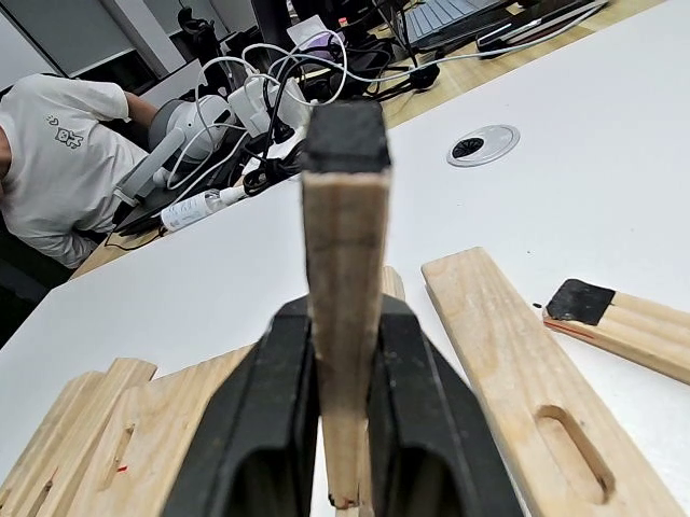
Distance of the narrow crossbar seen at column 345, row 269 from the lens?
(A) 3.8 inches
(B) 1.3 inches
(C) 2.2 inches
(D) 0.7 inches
(C)
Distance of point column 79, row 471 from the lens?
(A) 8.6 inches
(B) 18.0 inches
(A)
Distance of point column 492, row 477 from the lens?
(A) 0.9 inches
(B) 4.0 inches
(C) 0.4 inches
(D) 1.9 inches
(D)
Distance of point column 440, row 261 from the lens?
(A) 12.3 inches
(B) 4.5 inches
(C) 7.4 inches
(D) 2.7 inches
(C)
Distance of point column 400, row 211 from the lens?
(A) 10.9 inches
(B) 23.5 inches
(A)
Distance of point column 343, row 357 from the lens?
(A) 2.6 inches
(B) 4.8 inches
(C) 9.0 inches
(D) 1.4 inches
(A)
